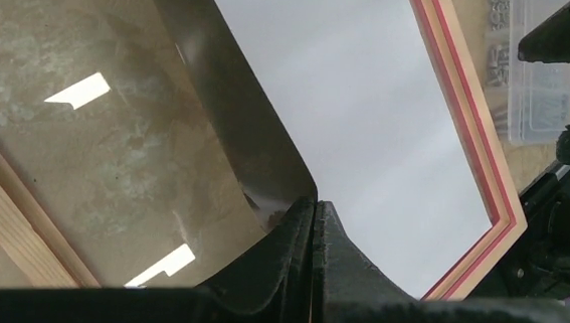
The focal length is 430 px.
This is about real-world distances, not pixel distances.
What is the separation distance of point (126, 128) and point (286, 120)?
0.099 meters

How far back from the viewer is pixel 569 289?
1.469 ft

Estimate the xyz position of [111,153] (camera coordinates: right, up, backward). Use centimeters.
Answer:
(-9.4, 0.5, -24.9)

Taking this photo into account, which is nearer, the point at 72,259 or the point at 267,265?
the point at 267,265

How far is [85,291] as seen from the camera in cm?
3.7

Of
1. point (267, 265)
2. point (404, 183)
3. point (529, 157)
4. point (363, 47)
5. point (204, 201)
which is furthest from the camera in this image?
point (529, 157)

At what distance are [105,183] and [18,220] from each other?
0.042 metres

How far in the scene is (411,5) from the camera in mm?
332

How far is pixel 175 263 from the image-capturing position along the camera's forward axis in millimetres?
270

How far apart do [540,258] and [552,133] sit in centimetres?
13.8

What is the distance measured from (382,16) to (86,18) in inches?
7.91

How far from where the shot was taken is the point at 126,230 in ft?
0.841

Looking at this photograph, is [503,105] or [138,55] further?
[503,105]

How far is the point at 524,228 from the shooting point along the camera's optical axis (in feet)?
1.295

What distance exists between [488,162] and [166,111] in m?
0.281

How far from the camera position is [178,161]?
265mm

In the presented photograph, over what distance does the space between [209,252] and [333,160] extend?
0.105m

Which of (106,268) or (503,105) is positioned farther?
(503,105)

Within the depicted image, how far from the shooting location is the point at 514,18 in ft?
1.142

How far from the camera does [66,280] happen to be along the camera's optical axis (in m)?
0.245

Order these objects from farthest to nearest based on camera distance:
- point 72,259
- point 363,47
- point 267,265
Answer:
point 363,47, point 72,259, point 267,265

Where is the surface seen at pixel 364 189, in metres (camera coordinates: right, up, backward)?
(0.061, -0.021, -0.327)

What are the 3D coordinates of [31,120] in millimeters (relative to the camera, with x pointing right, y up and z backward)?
(-126, 21, -232)
